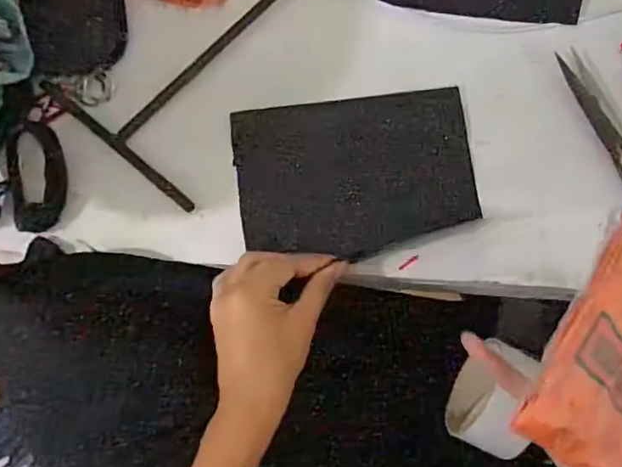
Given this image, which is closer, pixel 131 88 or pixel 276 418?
pixel 276 418

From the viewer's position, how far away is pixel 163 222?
0.472m

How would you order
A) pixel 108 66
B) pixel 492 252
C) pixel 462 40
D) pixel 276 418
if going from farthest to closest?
1. pixel 108 66
2. pixel 462 40
3. pixel 492 252
4. pixel 276 418

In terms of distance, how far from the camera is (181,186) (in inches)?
18.69

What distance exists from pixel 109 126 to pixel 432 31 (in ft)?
0.948

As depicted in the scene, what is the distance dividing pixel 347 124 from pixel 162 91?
162 millimetres

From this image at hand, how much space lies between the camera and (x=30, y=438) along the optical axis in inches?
32.71

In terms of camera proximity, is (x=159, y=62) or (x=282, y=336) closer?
(x=282, y=336)

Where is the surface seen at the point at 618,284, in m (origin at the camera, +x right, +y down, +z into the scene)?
(0.150, 0.025, 0.248)

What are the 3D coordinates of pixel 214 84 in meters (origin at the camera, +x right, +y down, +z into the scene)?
(-0.078, -0.130, 0.494)

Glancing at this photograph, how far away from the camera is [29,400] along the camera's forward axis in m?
0.820

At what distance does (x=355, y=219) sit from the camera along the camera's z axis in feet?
1.492

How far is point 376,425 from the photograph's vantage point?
1.620ft

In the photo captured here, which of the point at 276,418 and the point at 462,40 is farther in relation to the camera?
the point at 462,40

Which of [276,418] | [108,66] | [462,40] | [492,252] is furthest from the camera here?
[108,66]

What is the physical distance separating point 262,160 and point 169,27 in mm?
160

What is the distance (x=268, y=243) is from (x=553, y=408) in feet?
0.870

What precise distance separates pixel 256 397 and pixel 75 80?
33.4cm

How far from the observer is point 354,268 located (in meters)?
0.428

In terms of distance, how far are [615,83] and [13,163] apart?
0.508m

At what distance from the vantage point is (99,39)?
20.84 inches

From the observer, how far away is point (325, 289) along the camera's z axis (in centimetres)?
39.3

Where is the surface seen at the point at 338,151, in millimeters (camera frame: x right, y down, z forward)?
(26, -71, 474)
